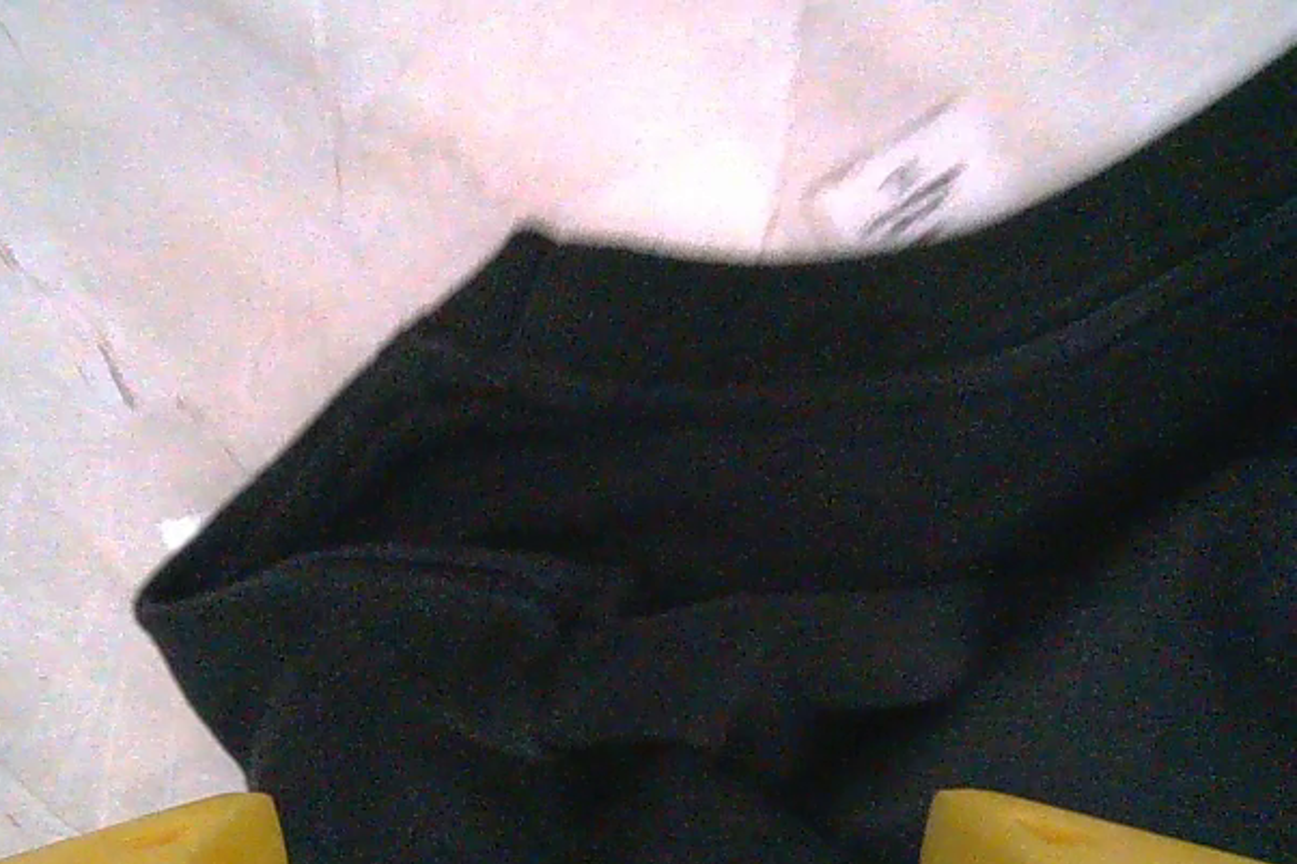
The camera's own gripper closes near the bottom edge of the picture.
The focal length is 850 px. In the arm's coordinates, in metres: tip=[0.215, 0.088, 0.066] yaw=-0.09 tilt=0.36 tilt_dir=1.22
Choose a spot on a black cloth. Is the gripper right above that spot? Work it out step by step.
Black cloth: at (604, 640)
Going straight down, the gripper lands at: (577, 719)
Gap right in the image ≈ 0.005 m
Gap up in the image ≈ 0.011 m
Image right, in the arm's axes = (cos(yaw), sin(yaw)) = (cos(-0.09), sin(-0.09)) = (0.996, -0.090)
Image up, in the arm's axes = (-sin(yaw), cos(yaw)) = (0.090, 0.996)
Move = gap right × image right + gap up × image up = 0.005 × (0.996, -0.090) + 0.011 × (0.090, 0.996) = (0.006, 0.011) m
New position = tip + move = (0.215, 0.088) + (0.006, 0.011) = (0.221, 0.099) m
Distance to move = √(0.006² + 0.011²) = 0.013 m
Lined up (within 0.02 m)? 0.013 < 0.02, so yes
